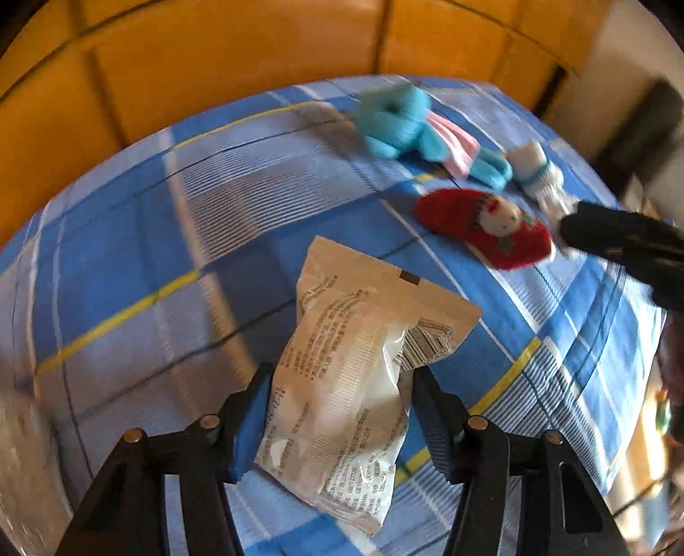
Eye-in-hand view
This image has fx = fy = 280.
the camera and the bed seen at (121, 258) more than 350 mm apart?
No.
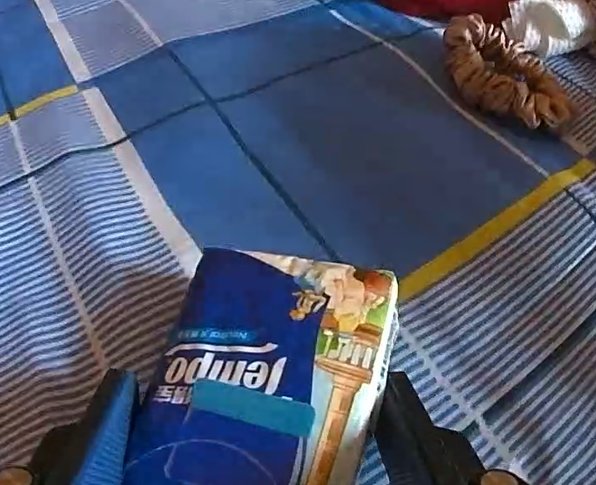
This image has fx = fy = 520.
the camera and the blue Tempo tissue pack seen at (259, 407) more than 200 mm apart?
No.
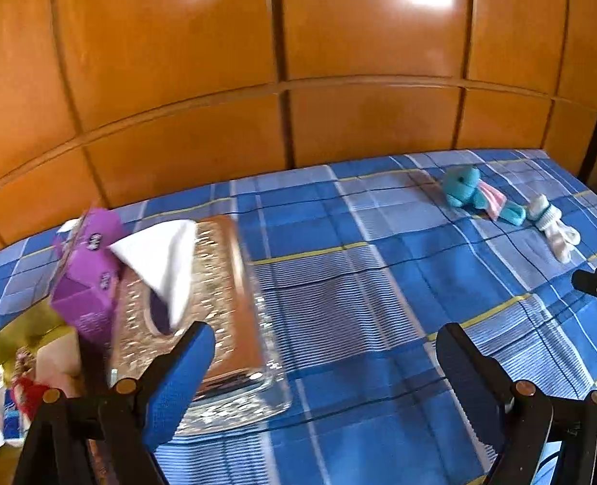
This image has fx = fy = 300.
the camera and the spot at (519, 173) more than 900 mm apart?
No.
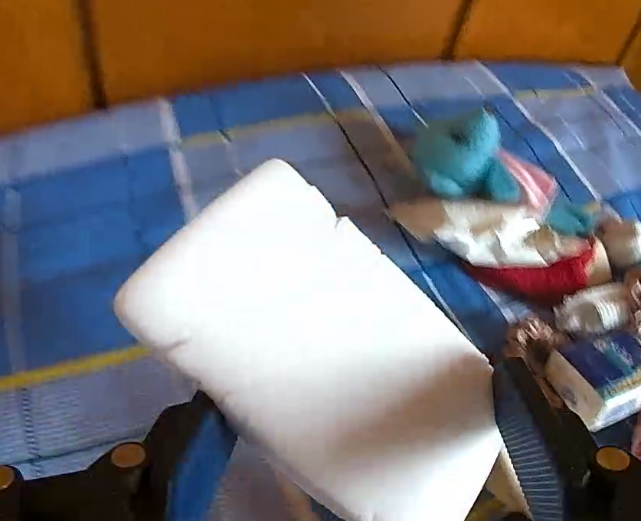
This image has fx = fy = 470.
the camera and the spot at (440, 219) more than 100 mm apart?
Yes.
